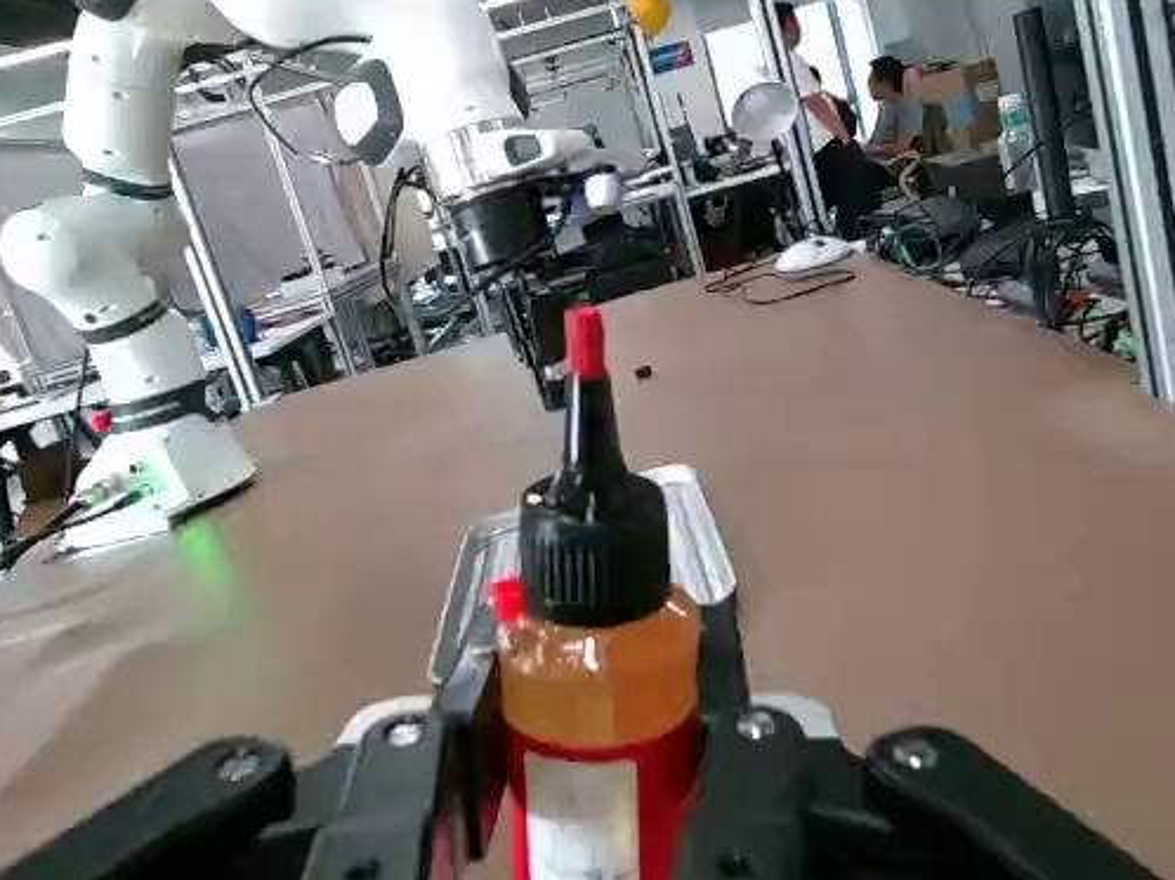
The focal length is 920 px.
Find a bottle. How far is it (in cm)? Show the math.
Position in the image: (598, 649)
Endpoints: (496, 605), (682, 591)
Span in the image = sqrt((682 - 496)**2 + (605 - 591)**2) = 187 px
Real span ~ 2.7 cm
Distance from the camera = focal length * real span / span in the image = 920 * 2.7 / 187 = 13.3 cm
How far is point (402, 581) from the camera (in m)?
0.74
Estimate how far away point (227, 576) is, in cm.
86.1
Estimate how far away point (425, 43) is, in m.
0.73
